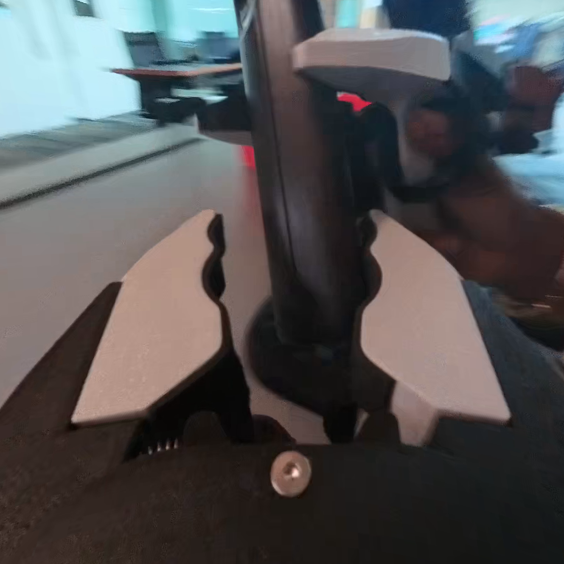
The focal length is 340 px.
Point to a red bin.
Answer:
(351,99)

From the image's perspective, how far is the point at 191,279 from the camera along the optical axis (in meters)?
0.09

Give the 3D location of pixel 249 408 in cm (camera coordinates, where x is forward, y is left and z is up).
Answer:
(21.1, 1.9, -7.1)

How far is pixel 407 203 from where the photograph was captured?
0.16 metres

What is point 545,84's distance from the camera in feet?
6.01

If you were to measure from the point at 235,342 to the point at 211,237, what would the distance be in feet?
0.52

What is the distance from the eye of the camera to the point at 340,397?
0.666ft

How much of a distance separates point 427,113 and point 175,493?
129 millimetres

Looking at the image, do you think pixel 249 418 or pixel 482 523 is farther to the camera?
pixel 249 418

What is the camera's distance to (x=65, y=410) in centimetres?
6.7

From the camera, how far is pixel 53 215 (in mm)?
438

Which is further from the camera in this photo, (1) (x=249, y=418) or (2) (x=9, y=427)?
(1) (x=249, y=418)

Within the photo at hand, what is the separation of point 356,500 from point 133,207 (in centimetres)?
47.2

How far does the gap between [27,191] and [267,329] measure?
489 millimetres

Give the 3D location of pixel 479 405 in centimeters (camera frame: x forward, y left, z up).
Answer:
(6.4, -3.6, -2.2)

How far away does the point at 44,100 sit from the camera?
160.09 inches

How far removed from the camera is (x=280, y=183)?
100mm
